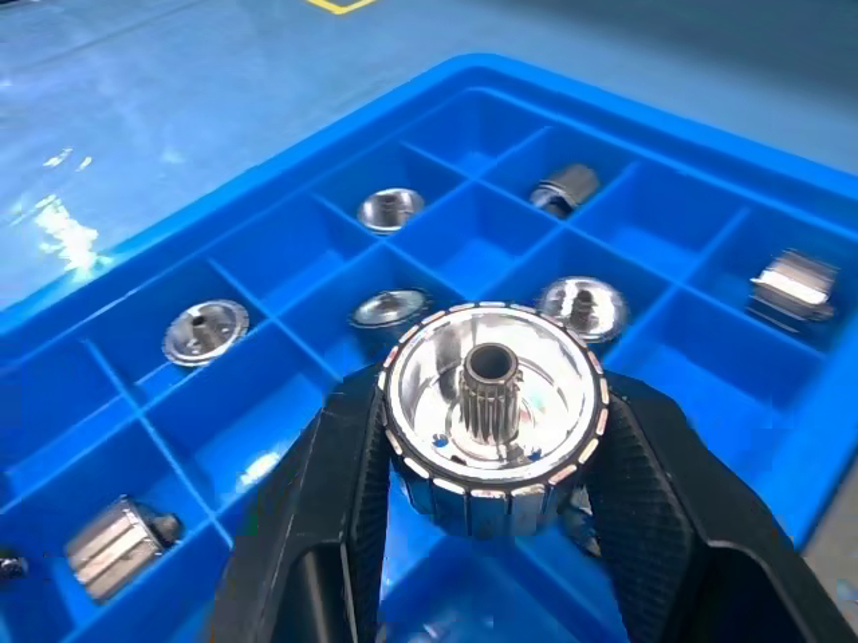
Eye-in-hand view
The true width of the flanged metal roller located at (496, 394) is 0.034 m.
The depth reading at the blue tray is 0.197 m.
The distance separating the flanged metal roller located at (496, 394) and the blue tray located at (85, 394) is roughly 0.180 m.
